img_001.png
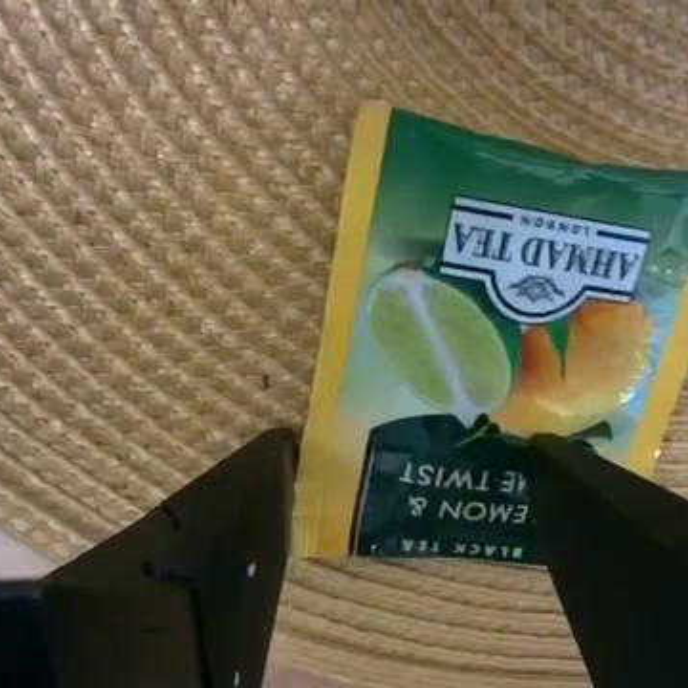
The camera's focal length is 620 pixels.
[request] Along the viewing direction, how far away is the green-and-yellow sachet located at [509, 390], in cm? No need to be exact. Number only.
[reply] 10
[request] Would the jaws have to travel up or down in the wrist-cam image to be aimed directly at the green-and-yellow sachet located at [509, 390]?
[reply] up
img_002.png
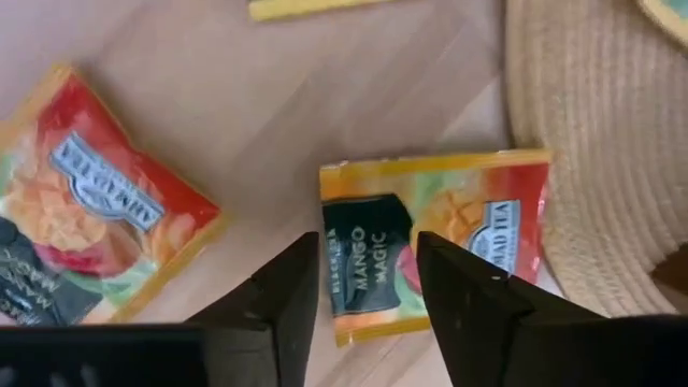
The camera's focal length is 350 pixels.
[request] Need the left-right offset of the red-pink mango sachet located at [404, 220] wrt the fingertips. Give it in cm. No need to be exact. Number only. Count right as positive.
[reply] 1
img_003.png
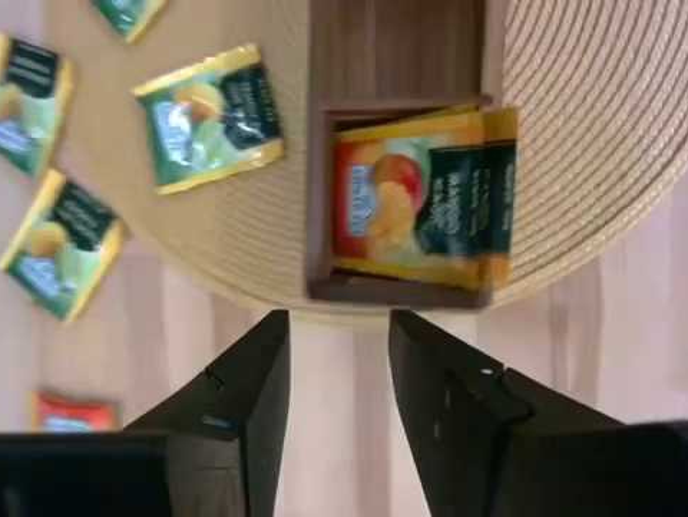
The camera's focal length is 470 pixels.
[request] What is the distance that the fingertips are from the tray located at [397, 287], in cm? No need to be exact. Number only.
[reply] 8
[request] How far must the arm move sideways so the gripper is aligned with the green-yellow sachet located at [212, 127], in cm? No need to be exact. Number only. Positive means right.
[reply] -6
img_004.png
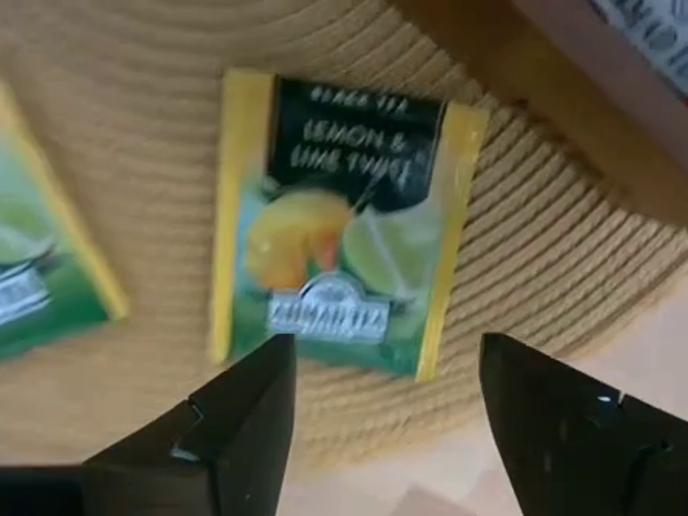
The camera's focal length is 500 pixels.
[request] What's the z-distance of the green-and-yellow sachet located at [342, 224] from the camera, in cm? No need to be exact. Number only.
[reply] 13
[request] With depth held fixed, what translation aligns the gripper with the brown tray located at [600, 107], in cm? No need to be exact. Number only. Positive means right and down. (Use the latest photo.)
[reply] (4, -5)
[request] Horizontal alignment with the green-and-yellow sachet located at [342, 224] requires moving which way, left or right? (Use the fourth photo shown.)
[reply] left
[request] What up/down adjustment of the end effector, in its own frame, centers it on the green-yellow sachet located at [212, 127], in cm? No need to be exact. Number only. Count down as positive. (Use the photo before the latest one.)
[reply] -3
